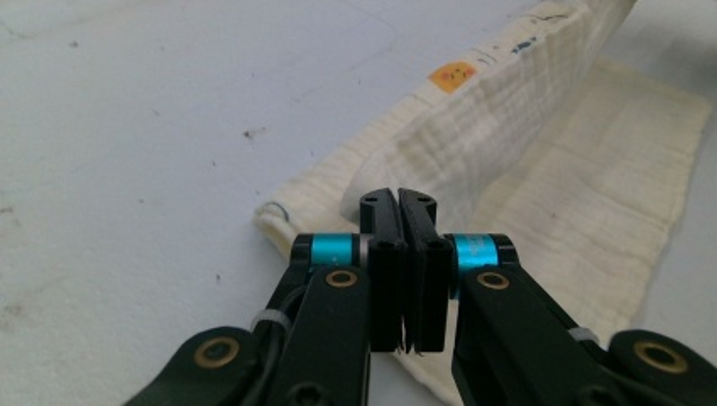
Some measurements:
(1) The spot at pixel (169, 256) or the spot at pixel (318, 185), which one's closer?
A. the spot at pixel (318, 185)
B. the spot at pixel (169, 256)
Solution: B
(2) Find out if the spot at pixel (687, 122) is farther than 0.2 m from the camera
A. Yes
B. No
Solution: A
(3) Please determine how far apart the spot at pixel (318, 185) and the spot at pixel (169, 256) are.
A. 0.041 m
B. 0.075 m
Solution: B
